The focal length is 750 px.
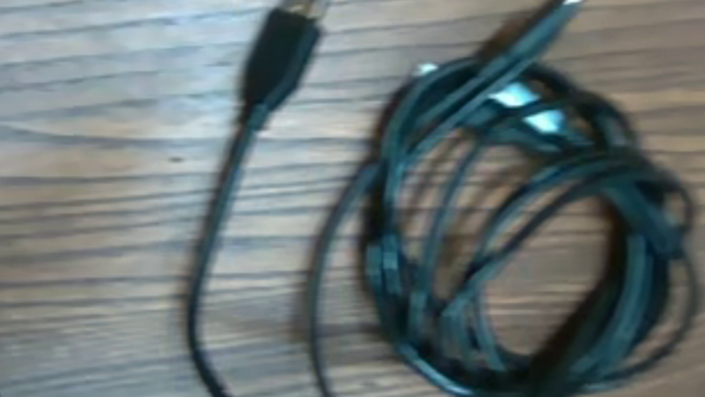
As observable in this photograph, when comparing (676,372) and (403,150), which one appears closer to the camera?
(403,150)

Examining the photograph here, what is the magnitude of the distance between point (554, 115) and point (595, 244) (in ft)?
0.179

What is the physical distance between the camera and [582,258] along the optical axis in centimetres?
27.0

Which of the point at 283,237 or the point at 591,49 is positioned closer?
the point at 283,237

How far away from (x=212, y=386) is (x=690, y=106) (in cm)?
20.1

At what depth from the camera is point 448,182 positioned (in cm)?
24.4

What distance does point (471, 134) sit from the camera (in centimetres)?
25.0

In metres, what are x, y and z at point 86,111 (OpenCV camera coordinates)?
(-0.076, -0.025, 0.216)

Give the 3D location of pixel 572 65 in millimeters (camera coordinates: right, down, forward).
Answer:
(78, -47, 263)

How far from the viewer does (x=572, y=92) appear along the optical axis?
0.250 meters

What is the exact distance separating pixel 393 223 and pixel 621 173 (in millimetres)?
80

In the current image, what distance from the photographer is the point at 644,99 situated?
27.3cm

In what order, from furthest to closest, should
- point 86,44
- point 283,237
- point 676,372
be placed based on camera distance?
point 676,372 → point 283,237 → point 86,44

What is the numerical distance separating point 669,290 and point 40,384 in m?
0.212

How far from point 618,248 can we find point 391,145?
100 mm

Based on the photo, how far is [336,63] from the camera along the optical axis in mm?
237

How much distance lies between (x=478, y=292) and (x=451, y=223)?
2.5 cm

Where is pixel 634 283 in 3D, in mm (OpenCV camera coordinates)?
(100, 30, 261)

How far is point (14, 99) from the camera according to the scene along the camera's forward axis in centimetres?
21.0

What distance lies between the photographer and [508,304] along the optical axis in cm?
26.2

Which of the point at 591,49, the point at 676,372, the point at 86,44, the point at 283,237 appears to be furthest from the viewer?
the point at 676,372

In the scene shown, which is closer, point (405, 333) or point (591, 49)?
point (405, 333)

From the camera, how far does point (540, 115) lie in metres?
0.245
